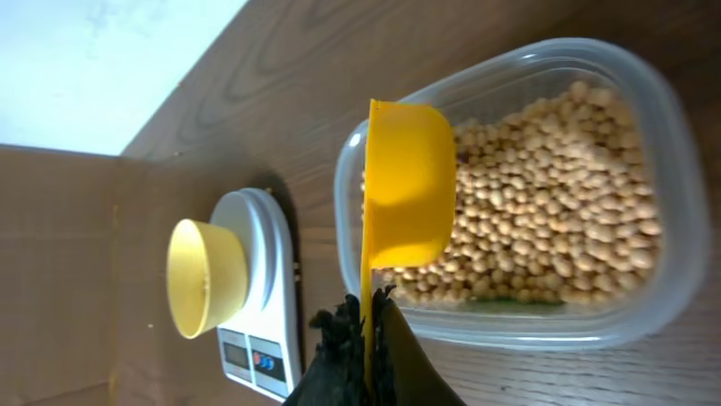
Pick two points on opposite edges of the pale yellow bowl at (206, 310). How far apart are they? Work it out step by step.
Real size: about 9.9 cm
Edges: (207, 224), (207, 329)
Size in the image = 329 - 224 = 105 px
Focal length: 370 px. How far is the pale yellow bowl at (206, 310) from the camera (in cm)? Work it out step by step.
Distance = focal length * real size / size in the image = 370 * 9.9 / 105 = 34.9 cm
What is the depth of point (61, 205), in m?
0.922
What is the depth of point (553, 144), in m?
0.162
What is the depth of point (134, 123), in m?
0.828
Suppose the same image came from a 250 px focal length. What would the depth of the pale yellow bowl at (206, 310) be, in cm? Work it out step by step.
Distance = focal length * real size / size in the image = 250 * 9.9 / 105 = 23.6 cm
